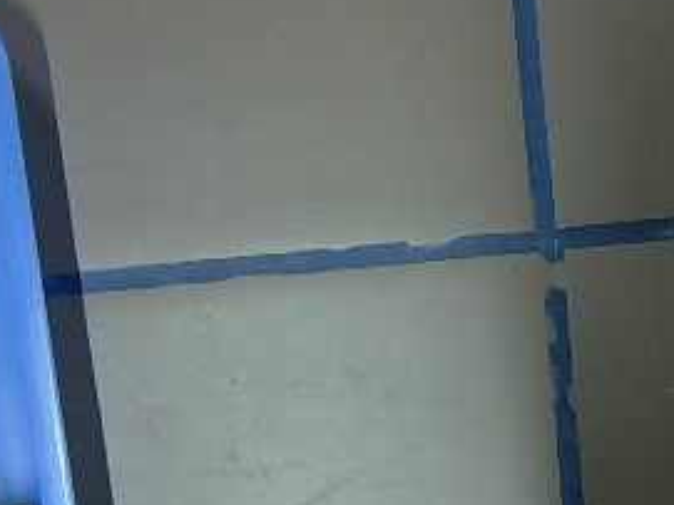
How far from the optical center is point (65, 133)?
1.740ft

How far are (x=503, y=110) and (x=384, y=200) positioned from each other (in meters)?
0.066

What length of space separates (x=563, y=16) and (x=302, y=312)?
17.5 centimetres

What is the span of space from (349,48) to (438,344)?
13.7 cm

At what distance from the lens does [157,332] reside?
0.532m

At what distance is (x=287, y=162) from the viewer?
0.521 metres

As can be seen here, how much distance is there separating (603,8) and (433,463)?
21.8 centimetres

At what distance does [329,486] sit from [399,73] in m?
0.189

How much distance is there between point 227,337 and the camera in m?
0.528

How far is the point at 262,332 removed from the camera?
0.527 metres

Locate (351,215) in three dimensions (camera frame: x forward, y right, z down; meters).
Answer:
(0.519, 0.007, -0.017)

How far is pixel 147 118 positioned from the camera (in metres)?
0.526

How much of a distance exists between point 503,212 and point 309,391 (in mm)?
119

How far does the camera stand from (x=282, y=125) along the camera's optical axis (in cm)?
52.0

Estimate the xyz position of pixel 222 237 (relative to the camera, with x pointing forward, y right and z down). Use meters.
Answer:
(0.526, -0.050, -0.007)

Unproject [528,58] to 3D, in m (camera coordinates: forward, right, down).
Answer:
(0.506, 0.084, -0.086)

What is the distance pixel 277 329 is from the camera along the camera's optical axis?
0.526 metres

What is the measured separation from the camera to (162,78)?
20.63 inches
